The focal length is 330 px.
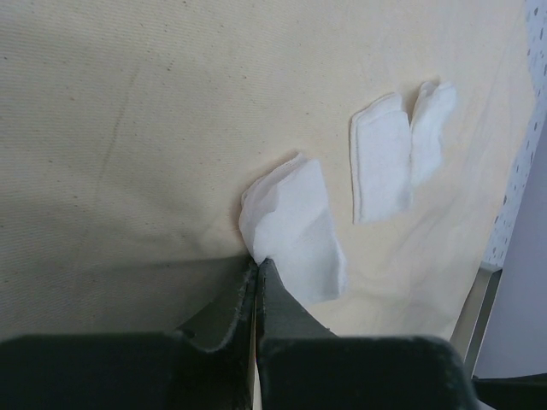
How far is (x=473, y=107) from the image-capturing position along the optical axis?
0.974 feet

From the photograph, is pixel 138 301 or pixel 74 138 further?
pixel 138 301

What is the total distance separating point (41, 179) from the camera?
84mm

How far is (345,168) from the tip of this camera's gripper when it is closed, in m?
0.07

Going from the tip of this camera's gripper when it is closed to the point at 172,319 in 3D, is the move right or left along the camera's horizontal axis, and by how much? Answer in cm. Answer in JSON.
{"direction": "left", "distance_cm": 3.2}

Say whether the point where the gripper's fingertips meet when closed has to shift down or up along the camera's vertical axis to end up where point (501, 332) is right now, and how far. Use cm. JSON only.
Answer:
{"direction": "down", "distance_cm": 22.9}

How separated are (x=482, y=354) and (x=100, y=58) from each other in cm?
84.5

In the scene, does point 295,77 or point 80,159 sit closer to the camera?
point 80,159

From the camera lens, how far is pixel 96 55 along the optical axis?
86 mm

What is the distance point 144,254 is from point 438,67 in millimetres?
228

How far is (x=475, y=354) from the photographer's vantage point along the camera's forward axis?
498mm

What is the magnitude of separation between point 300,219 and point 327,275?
3.6 cm

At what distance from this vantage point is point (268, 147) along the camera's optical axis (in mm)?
137

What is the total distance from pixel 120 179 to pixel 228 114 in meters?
0.04

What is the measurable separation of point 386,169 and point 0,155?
0.18 meters

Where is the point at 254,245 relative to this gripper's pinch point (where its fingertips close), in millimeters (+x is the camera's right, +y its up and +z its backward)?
(-2, 9, 13)

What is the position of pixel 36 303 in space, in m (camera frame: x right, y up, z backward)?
(-0.066, -0.026, -0.090)

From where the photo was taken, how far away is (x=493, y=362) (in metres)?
0.68

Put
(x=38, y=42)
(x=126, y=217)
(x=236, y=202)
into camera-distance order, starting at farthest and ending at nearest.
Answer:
1. (x=236, y=202)
2. (x=126, y=217)
3. (x=38, y=42)

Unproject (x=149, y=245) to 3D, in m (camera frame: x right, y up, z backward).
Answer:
(-0.043, -0.012, -0.109)

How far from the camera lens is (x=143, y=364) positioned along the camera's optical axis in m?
0.03

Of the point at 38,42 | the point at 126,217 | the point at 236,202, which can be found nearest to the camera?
the point at 38,42

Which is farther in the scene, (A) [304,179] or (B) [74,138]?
(A) [304,179]

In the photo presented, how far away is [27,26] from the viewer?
7.5 centimetres

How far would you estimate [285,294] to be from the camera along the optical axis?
0.331 feet

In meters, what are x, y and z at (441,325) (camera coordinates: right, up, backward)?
(0.195, -0.141, -0.397)

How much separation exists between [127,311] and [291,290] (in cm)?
7.3
